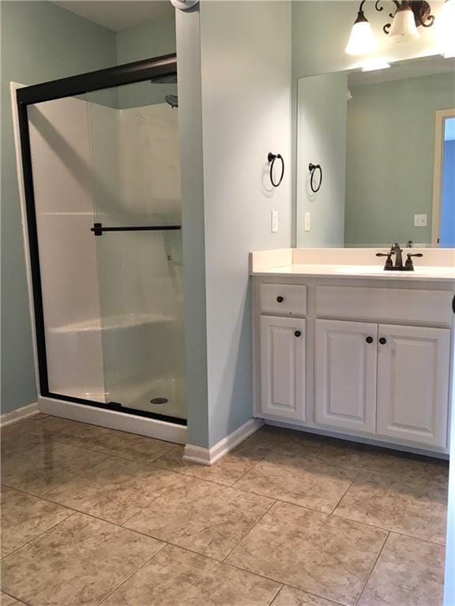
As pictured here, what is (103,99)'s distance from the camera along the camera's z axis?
2783 millimetres

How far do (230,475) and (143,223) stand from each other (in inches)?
59.3

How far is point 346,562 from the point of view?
1.58m

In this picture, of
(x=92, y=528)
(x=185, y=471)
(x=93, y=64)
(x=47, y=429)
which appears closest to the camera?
(x=92, y=528)

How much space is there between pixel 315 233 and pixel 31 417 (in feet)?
6.53

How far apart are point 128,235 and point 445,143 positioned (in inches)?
70.6

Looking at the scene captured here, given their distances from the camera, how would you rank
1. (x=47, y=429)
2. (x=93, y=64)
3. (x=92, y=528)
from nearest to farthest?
(x=92, y=528), (x=47, y=429), (x=93, y=64)

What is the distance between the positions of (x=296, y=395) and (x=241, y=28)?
1.78 meters

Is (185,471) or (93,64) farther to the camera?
(93,64)

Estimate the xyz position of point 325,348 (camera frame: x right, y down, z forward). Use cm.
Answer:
(47, 22, 237)

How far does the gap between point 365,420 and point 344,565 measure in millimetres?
829

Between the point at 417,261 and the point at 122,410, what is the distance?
1.76 metres

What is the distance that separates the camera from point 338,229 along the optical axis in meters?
2.78

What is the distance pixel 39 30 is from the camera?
2.84 m

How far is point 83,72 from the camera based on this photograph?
318 cm

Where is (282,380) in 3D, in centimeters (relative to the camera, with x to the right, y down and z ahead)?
(28, 40, 250)

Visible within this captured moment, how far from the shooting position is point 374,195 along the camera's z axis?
269 centimetres

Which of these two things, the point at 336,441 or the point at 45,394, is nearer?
the point at 336,441

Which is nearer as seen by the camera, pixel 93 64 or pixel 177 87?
pixel 177 87

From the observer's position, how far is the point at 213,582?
1497mm

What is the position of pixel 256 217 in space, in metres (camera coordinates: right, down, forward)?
(0.15, -0.44, 2.54)

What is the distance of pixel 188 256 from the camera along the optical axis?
7.20ft

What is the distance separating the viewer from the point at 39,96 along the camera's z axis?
2.69 m
